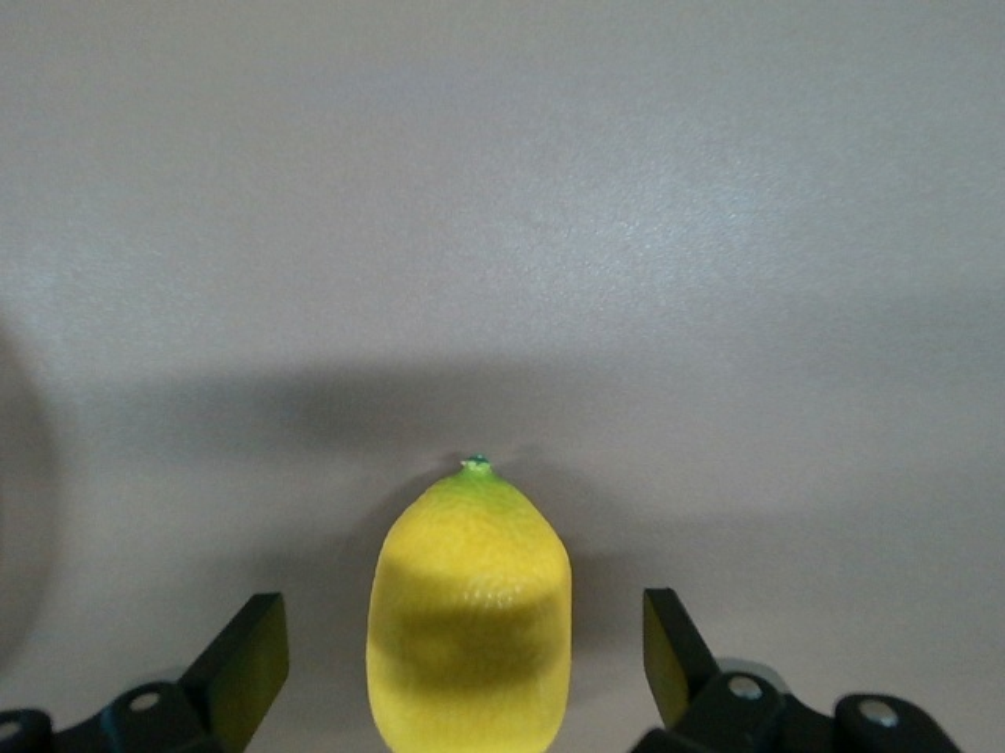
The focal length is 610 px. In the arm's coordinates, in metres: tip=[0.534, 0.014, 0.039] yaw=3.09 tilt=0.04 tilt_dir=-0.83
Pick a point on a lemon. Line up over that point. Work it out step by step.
Lemon: pixel (473, 612)
Where the gripper would land: (466, 600)
Error right in the image: about 0.003 m
Error up in the image: about 0.001 m
Image right, in the arm's axes = (cos(yaw), sin(yaw)) = (cos(3.09), sin(3.09)) = (-0.999, 0.052)
Image up, in the arm's axes = (-sin(yaw), cos(yaw)) = (-0.052, -0.999)
Move = error right * image right + error up * image up = 0.003 * (-0.999, 0.052) + 0.001 * (-0.052, -0.999) = (-0.003, -0.001) m
Goal = tip + move = (0.534, 0.014) + (-0.003, -0.001) = (0.531, 0.013) m
Distance to move = sqrt((-0.003)^2 + (-0.001)^2) = 0.003 m
Lined up before moving (within 0.02 m)? 0.003 < 0.02, so yes
